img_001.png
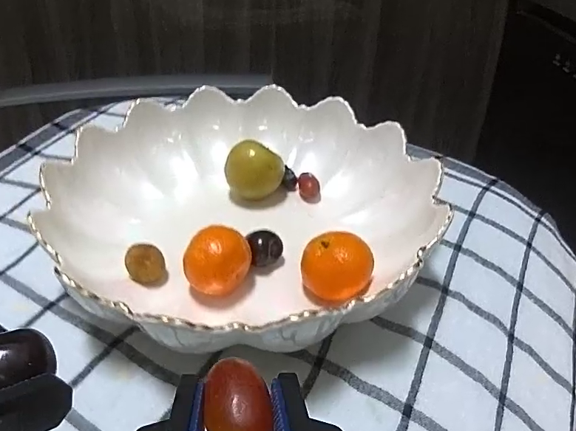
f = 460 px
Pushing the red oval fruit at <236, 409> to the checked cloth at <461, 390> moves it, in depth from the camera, farther
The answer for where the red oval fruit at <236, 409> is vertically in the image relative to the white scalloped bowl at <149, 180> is down.
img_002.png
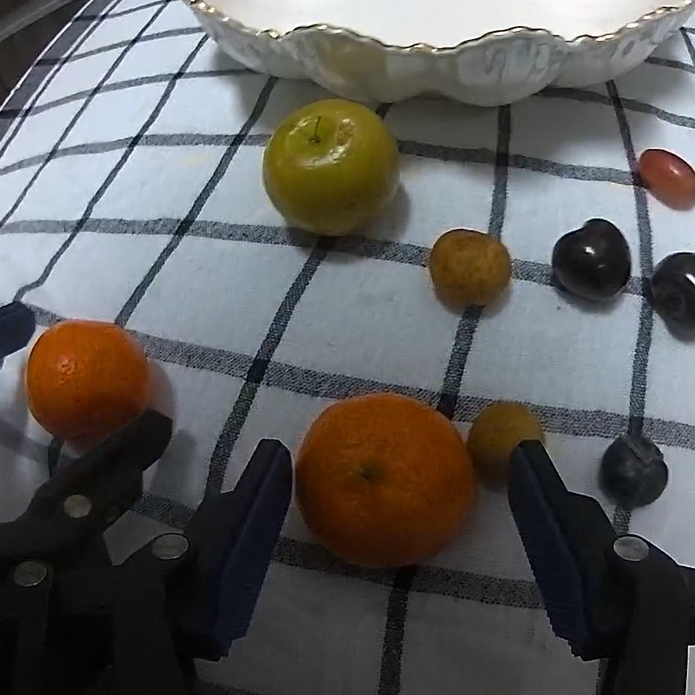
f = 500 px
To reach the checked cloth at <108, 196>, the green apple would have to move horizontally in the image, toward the left.
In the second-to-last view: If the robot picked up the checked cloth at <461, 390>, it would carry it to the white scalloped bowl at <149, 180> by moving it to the left in the frame.
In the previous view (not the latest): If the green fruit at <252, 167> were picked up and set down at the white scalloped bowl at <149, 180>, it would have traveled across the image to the left.
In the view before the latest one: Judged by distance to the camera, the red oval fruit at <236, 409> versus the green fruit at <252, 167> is closer.
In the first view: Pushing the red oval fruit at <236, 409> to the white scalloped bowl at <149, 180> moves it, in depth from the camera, farther
